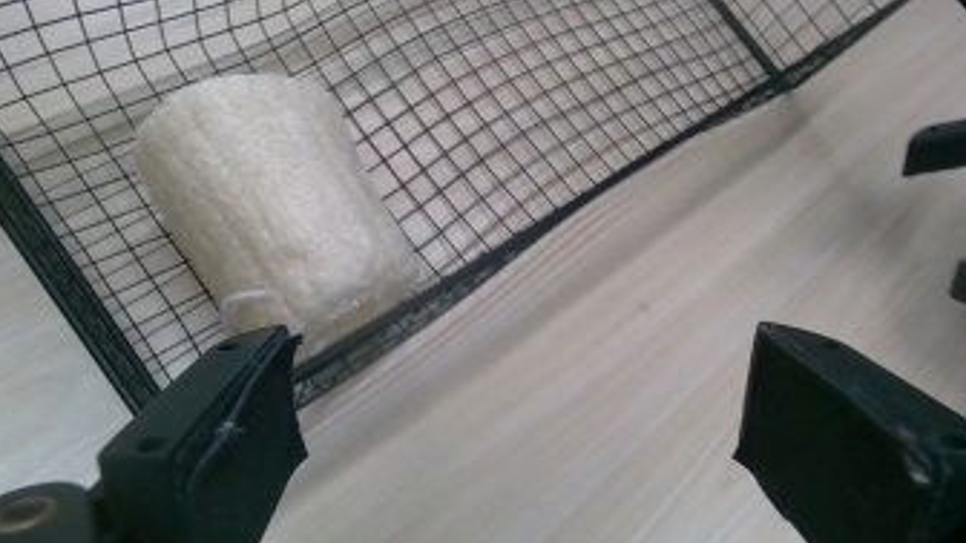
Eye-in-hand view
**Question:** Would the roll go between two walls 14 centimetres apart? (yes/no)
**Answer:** Yes.

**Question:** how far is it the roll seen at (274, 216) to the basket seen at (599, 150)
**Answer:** Around 17.9 centimetres.

